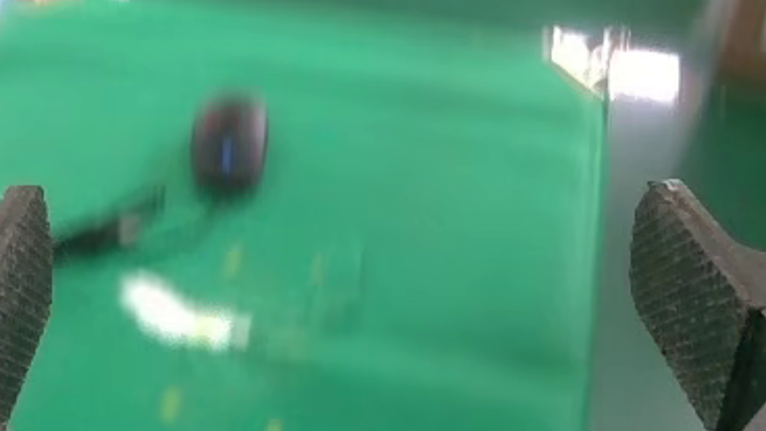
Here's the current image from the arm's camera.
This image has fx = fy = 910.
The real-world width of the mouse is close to 59 mm.
